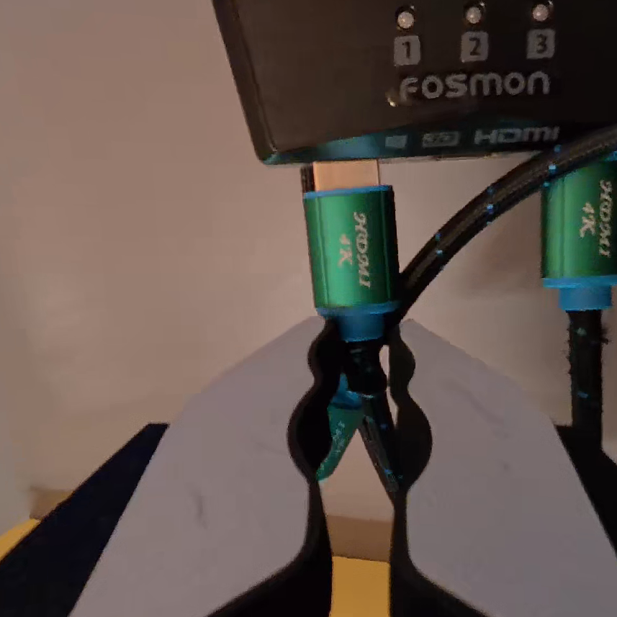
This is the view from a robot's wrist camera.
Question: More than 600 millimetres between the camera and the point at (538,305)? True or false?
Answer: false

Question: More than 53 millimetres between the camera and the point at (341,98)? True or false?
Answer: true

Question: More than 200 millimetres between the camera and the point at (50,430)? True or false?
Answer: true

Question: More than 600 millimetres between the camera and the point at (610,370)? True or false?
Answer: false

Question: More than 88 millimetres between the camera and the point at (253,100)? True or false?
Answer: true

